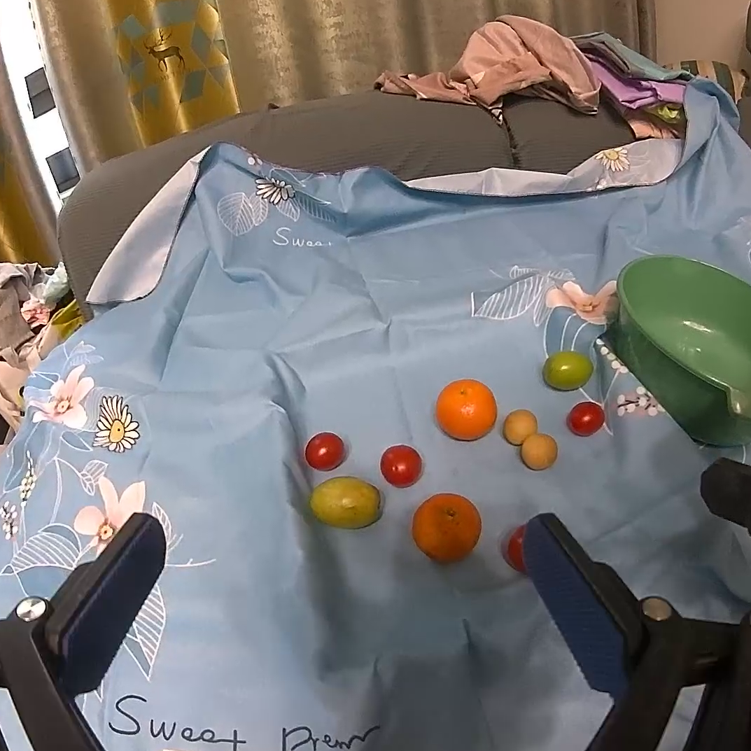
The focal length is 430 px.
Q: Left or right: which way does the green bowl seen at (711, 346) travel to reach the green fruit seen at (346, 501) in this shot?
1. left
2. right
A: 1
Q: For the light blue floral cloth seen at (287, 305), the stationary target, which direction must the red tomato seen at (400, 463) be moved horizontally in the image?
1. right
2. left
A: 2
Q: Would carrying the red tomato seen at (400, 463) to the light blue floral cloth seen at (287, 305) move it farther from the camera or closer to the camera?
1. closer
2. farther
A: 2
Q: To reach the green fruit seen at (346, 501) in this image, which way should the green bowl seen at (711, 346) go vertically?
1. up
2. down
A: 2
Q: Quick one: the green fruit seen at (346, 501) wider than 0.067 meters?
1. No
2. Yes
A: 1
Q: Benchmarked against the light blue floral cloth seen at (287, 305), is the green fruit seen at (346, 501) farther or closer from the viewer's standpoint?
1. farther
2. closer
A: 2
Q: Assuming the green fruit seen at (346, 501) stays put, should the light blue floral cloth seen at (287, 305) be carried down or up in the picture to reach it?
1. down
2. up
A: 1
